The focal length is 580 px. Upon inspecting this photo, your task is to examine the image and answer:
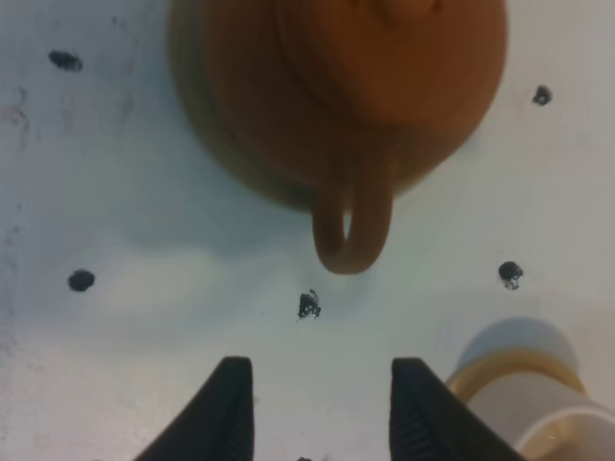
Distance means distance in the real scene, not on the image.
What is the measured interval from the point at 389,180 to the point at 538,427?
0.10 metres

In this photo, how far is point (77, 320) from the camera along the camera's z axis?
0.19 meters

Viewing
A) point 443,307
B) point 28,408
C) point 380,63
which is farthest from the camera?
point 443,307

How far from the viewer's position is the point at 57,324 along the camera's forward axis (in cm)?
19.1

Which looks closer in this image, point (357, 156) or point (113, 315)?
point (357, 156)

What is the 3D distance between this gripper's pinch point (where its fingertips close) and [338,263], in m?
0.05

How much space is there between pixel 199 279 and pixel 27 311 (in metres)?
0.06

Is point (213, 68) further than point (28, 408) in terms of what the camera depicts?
No

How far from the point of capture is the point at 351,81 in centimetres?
14.2

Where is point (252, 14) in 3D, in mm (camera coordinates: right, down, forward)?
(-15, -56, 149)

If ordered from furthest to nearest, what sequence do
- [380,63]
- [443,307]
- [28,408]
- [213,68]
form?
1. [443,307]
2. [28,408]
3. [213,68]
4. [380,63]

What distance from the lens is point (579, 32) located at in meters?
0.23

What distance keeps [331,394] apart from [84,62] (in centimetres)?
14.1

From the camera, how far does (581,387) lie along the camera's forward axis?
23.8cm

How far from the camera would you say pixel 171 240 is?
0.20m

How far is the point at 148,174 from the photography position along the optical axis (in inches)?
7.64

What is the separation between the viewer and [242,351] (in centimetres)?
20.6

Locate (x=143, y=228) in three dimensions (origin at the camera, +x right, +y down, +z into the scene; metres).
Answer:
(-0.056, -0.002, 0.195)

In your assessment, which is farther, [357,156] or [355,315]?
[355,315]

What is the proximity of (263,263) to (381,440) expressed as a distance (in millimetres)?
82

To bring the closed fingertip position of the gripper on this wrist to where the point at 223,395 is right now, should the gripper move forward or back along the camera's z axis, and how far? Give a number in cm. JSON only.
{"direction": "back", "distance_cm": 2.3}

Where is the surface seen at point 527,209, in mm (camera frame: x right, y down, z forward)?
(83, -9, 228)

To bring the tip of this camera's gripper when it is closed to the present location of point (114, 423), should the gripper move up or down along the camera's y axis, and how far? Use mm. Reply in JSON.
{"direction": "down", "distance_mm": 34}

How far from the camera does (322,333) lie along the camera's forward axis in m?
0.21

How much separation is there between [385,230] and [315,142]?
0.099 ft

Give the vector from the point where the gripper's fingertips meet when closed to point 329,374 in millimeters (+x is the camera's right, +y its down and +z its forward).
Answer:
(3, 21, 91)
